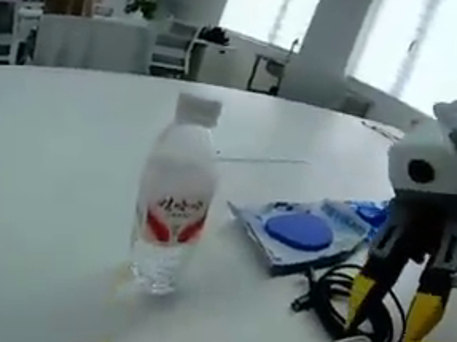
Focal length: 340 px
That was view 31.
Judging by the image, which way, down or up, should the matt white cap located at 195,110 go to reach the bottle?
Down
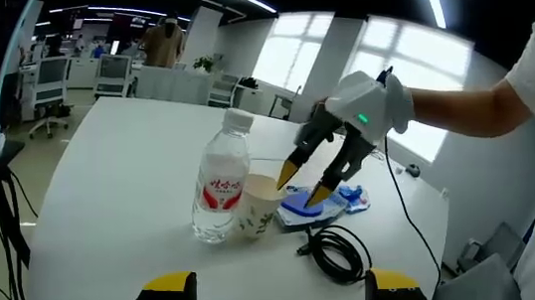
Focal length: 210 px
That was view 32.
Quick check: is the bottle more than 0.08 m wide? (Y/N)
N
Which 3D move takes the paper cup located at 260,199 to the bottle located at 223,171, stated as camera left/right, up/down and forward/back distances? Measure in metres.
0.036 m left / 0.034 m up / 0.049 m back
